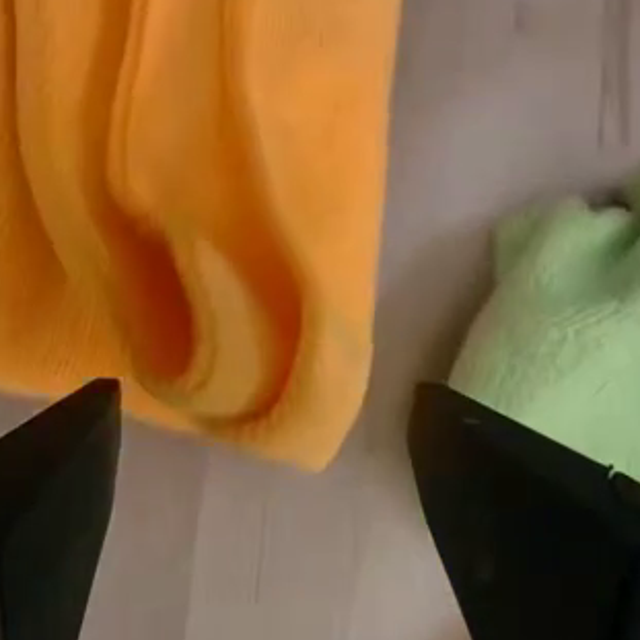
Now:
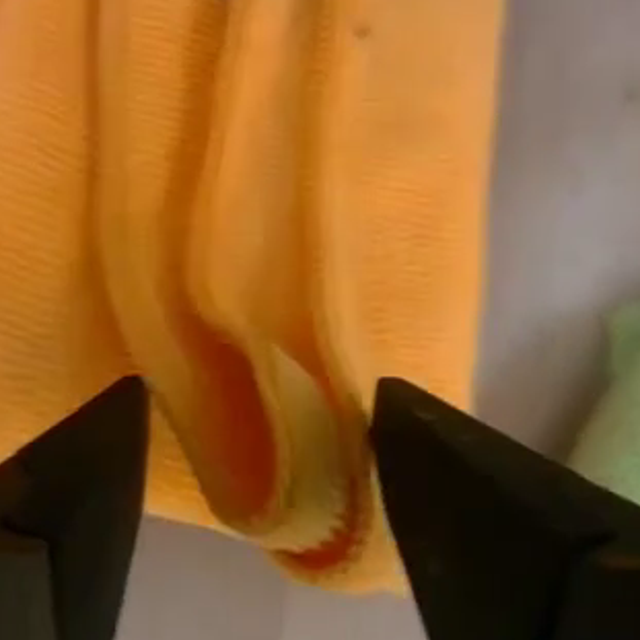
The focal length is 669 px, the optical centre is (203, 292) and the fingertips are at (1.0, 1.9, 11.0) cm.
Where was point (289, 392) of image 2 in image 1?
[209, 278]
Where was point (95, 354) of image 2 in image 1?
[15, 243]
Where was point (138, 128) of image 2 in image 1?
[57, 16]
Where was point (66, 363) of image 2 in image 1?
out of view
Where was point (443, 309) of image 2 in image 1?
[352, 209]
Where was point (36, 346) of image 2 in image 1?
out of view
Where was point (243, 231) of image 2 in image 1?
[162, 128]
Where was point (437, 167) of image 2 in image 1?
[345, 75]
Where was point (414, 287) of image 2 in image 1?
[323, 188]
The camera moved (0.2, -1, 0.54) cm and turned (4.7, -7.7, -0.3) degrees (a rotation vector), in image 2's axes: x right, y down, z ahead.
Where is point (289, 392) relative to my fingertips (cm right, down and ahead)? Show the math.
Match in image 1: (209, 278)
Lens distortion: small
Without the rotation = (209, 278) rotated by (-4.7, 7.7, 0.3) degrees = (300, 333)
Parallax in y = 333 - 392 = -59 px
Pixels from centre = 333 - 292 = 41 px
Depth = (focal length * move down - pixels from centre * move ahead) / parallax = (669 * (-1) - 41 * 0.54) / (-59) = (-669 - 22.14) / (-59) = -691.14 / (-59) = 11.7 cm
Right of the camera = (x - centre x) * depth / focal length = (289 - 203) * 11.7 / 669 = 1.5 cm
Down from the camera = (y - centre y) * depth / focal length = (392 - 292) * 11.7 / 669 = 1.7 cm
Offset = (right, down, depth) - fingertips = (1.5, 1.7, 11.7) - (1.0, 1.9, 11.0) = (0.5, -0.2, 0.7) cm
Would closing now pinch that exact spot? maybe
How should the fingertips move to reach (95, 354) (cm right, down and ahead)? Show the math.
Match in image 1: (15, 243)
Lens distortion: small
Without the rotation = (15, 243) rotated by (-4.7, 7.7, 0.3) degrees = (110, 298)
Parallax in y = 298 - 354 = -56 px
Pixels from centre = 298 - 292 = 6 px
Depth = (focal length * move down - pixels from centre * move ahead) / parallax = (669 * (-1) - 6 * 0.54) / (-56) = (-669 - 3.24) / (-56) = -672.24 / (-56) = 12.0 cm
Right of the camera = (x - centre x) * depth / focal length = (95 - 203) * 12.0 / 669 = -1.9 cm
Down from the camera = (y - centre y) * depth / focal length = (354 - 292) * 12.0 / 669 = 1.1 cm
Offset = (right, down, depth) - fingertips = (-1.9, 1.1, 12.0) - (1.0, 1.9, 11.0) = (-2.9, -0.8, 1.0) cm
Would closing now pinch that exact spot? maybe
